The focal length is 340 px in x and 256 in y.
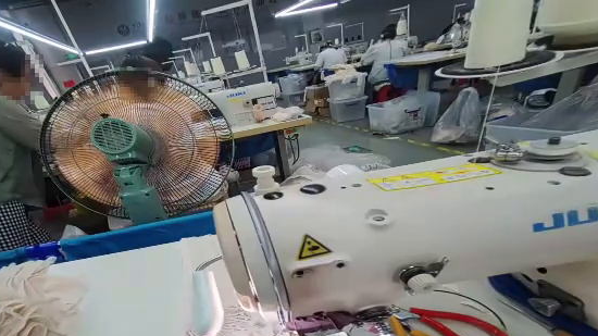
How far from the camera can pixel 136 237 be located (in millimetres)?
668

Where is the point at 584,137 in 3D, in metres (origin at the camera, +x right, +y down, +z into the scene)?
(0.207, -0.024, 0.317)

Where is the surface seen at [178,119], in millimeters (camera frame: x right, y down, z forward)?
(-324, -169, 927)

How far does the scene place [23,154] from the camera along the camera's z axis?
1162 mm

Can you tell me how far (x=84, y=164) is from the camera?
0.838 meters

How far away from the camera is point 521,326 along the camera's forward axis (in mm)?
361

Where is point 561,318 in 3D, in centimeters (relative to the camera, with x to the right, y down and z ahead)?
(25.0, 19.5, 35.2)

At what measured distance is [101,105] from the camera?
96.9cm

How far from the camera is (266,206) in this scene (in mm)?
224

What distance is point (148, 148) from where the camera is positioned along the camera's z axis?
3.006ft

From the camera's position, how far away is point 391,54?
4.665 metres

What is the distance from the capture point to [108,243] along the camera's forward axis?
65.2cm

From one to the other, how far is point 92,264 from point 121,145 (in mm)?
328
